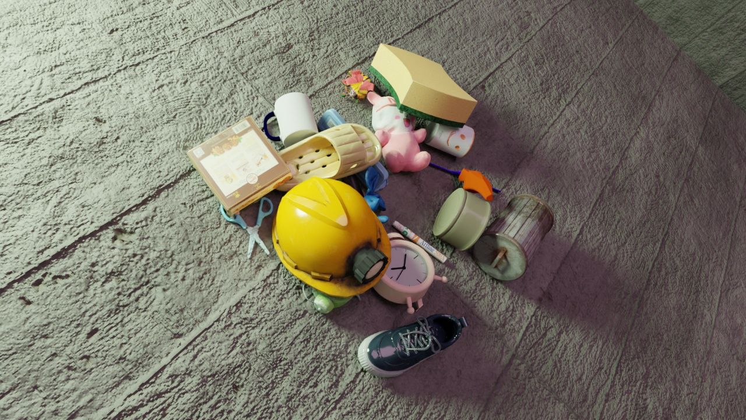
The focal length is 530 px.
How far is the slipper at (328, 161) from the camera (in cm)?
110.1
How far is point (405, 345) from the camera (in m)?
0.993
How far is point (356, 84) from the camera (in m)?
1.309
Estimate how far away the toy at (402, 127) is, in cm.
128.7
